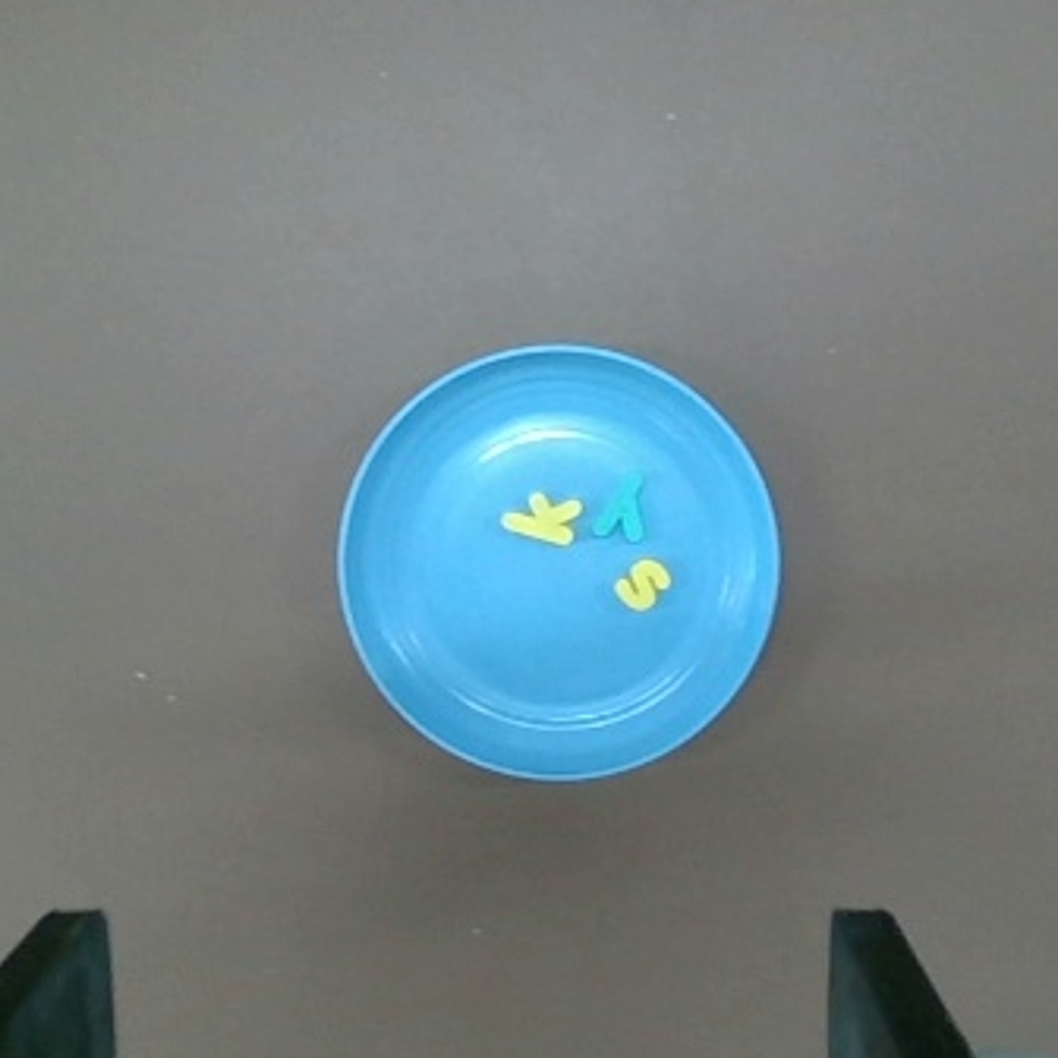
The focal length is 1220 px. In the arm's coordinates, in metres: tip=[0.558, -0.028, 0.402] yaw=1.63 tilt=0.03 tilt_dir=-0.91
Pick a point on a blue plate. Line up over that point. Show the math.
Blue plate: pixel (558, 540)
Going straight down, the gripper lands at: (554, 519)
Error right in the picture ≈ 0.001 m
Error up in the picture ≈ -0.009 m
Picture right, in the arm's axes = (cos(yaw), sin(yaw)) = (cos(1.63), sin(1.63)) = (-0.059, 0.998)
Picture up, in the arm's axes = (-sin(yaw), cos(yaw)) = (-0.998, -0.059)
Move = error right × picture right + error up × picture up = 0.001 × (-0.059, 0.998) + (-0.009) × (-0.998, -0.059) = (0.009, 0.002) m
New position = tip + move = (0.558, -0.028) + (0.009, 0.002) = (0.567, -0.026) m
Length of the move = √(0.009² + 0.002²) = 0.009 m
Lined up already (within 0.02 m)? 0.009 < 0.02, so yes
